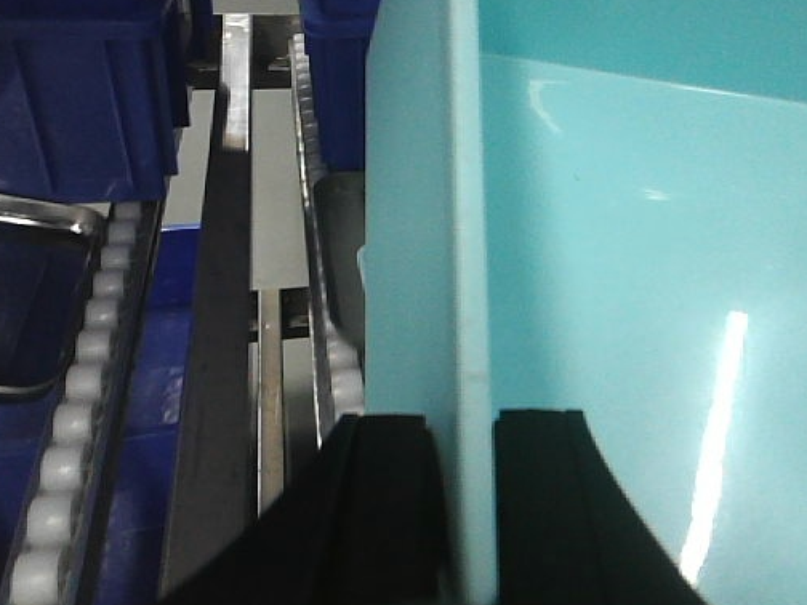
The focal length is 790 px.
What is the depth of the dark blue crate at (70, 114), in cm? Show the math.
Real span: about 15.8 cm
Edge pixels: (70, 16), (70, 200)
Span in pixels = 200 - 16 = 184 px
Depth = focal length * real span / span in pixels = 790 * 15.8 / 184 = 67.8 cm
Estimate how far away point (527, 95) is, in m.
0.24
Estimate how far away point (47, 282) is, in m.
0.66
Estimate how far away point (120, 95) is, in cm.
64.0
